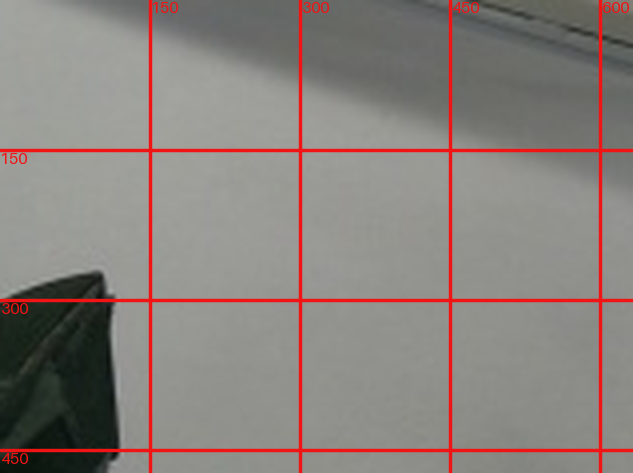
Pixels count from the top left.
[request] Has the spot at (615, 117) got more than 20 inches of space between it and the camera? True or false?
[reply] false
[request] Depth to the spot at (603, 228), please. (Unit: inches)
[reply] ~7.7 inches
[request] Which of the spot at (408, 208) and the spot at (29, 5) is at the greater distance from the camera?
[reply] the spot at (29, 5)
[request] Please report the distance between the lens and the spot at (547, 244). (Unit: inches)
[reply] ~7.7 inches
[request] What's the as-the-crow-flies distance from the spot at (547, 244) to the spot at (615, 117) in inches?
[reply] ~1.8 inches
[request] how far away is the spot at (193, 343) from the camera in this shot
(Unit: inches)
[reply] ~7.5 inches
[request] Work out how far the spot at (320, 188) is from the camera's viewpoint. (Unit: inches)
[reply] ~8.4 inches
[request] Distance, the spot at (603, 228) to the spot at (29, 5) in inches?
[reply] ~7.5 inches
